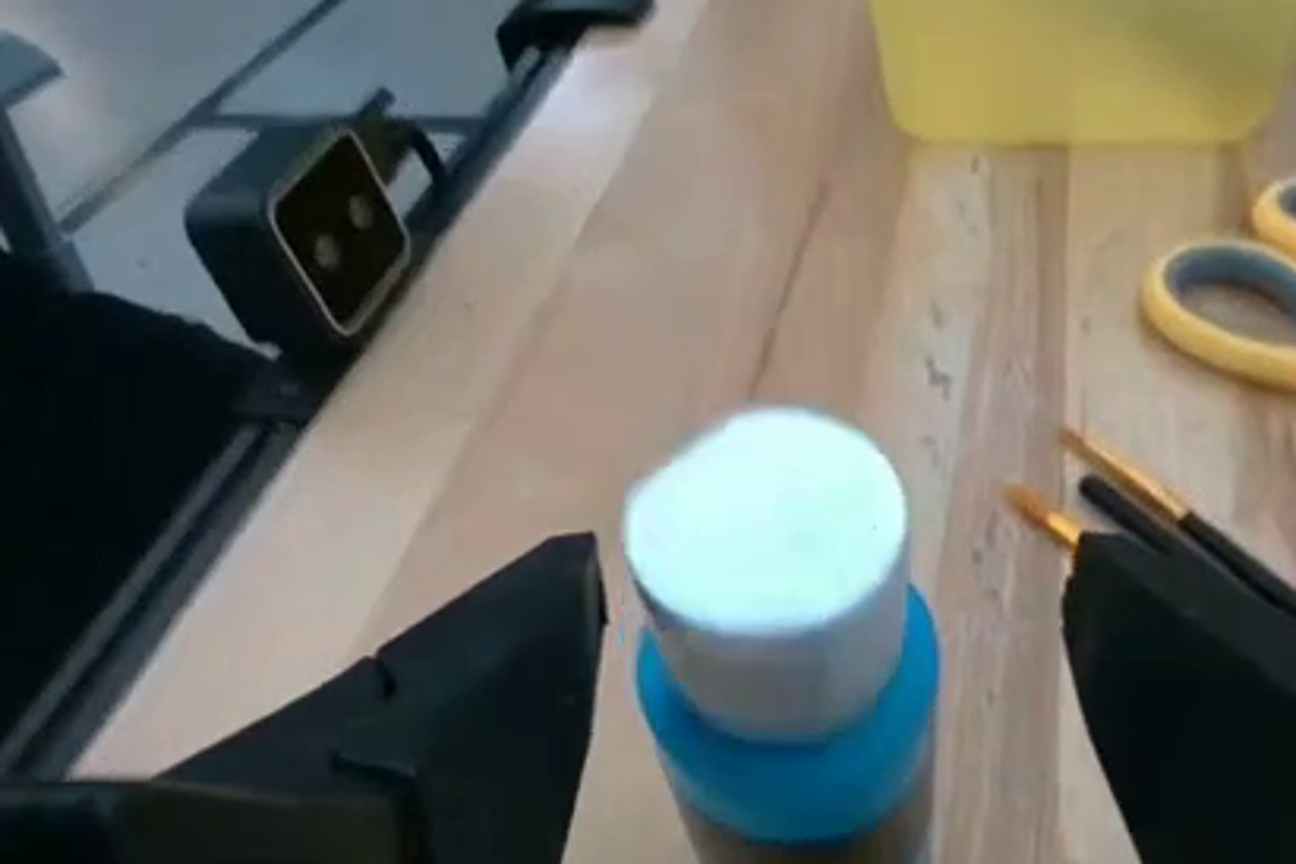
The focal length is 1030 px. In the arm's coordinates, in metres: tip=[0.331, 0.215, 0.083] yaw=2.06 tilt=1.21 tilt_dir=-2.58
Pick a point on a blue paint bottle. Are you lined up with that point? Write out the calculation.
Blue paint bottle: pixel (767, 676)
Going straight down, the gripper lands at: (831, 573)
Gap right in the picture ≈ -0.006 m
Gap up in the picture ≈ -0.017 m
Picture right, in the arm's axes = (cos(yaw), sin(yaw)) = (cos(2.06), sin(2.06)) = (-0.470, 0.883)
Picture up, in the arm's axes = (-sin(yaw), cos(yaw)) = (-0.883, -0.470)
Move = gap right × picture right + gap up × picture up = -0.006 × (-0.470, 0.883) + (-0.017) × (-0.883, -0.470) = (0.018, 0.003) m
Goal = tip + move = (0.331, 0.215) + (0.018, 0.003) = (0.349, 0.218) m
Length of the move = √(0.018² + 0.003²) = 0.018 m
Lined up (within 0.02 m)? 0.018 < 0.02, so yes
